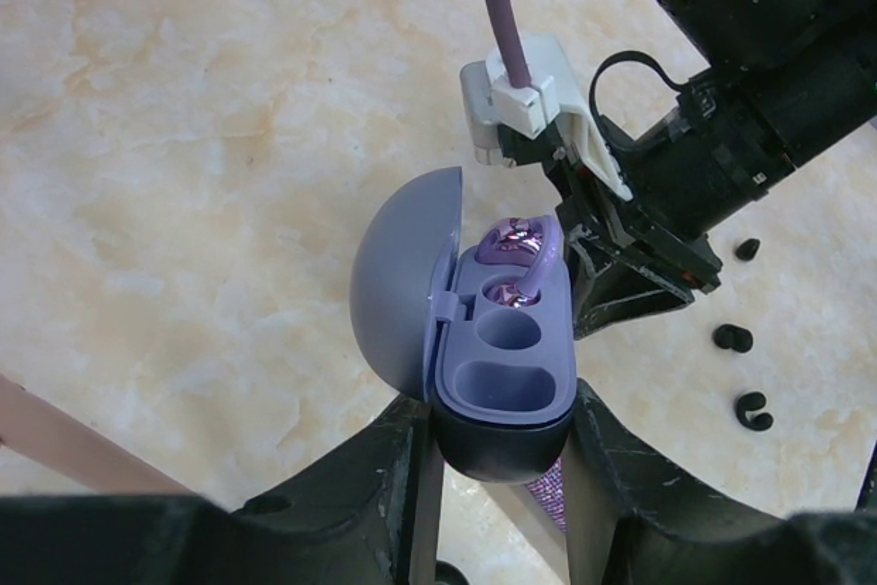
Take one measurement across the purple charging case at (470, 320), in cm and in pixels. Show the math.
True size ~ 5.7 cm
Opposite edges: (381, 208), (564, 438)
Apparent size = sqrt((564 - 381)**2 + (438 - 208)**2) = 294 px
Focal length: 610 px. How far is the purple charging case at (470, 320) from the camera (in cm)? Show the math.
Depth = focal length * true size / apparent size = 610 * 5.7 / 294 = 11.8 cm
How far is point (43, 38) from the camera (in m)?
0.336
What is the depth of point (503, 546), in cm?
31.7
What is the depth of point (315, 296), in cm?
33.5
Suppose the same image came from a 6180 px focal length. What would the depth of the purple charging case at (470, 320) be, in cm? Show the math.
Depth = focal length * true size / apparent size = 6180 * 5.7 / 294 = 119.8 cm
